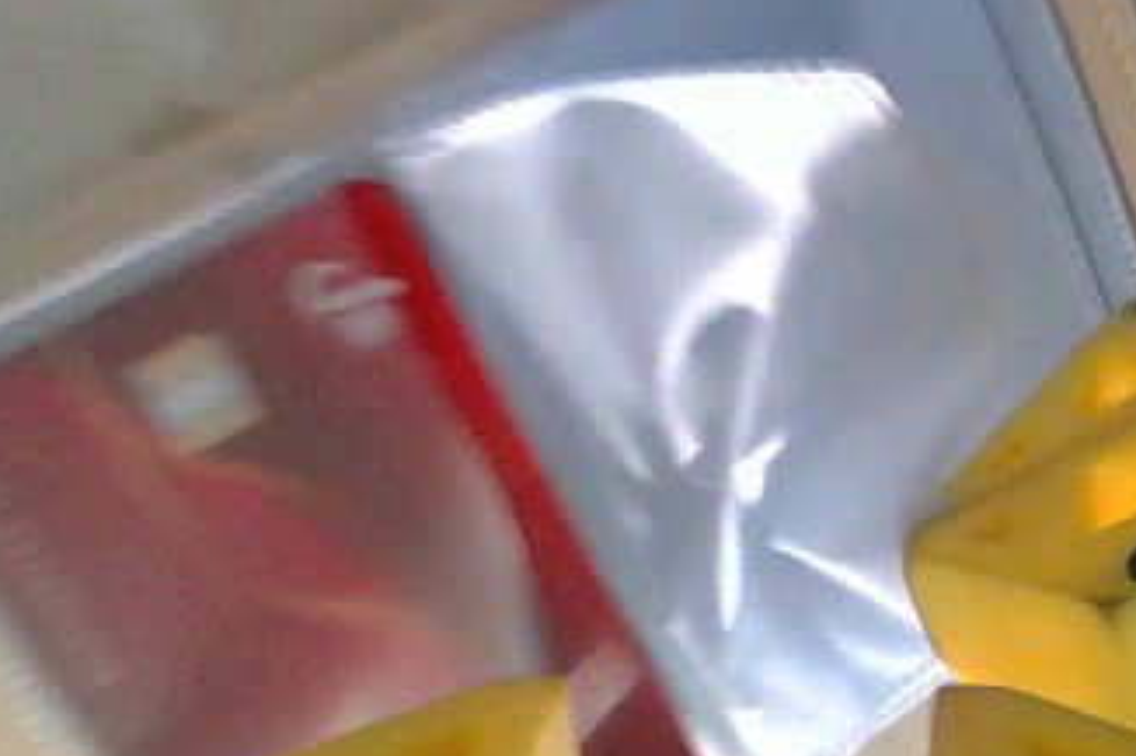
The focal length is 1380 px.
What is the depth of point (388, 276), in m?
0.149
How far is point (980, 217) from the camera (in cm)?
17.2
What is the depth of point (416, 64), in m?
0.151
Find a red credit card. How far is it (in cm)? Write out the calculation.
Location: (256, 503)
Edges: (91, 730), (549, 485)
Span in the image = √((549 − 91)² + (730 − 485)²) = 519 px
Physical span ≈ 5.6 cm
Depth = focal length × physical span / span in the image = 1380 × 5.6 / 519 = 14.9 cm
